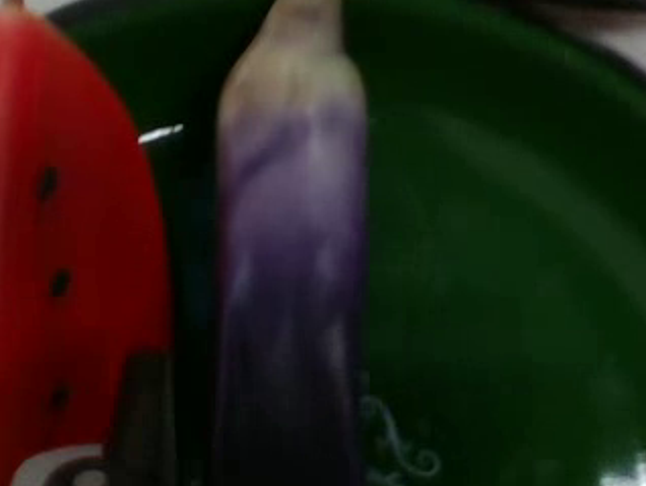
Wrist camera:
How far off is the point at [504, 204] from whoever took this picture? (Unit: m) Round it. Approximately 0.29 m
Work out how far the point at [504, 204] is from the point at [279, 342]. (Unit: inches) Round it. Approximately 3 in
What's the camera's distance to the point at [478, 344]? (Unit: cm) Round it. Approximately 28 cm
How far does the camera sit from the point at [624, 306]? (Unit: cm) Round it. Approximately 28 cm
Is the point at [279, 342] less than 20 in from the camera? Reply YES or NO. YES
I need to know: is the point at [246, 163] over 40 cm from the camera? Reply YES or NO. NO
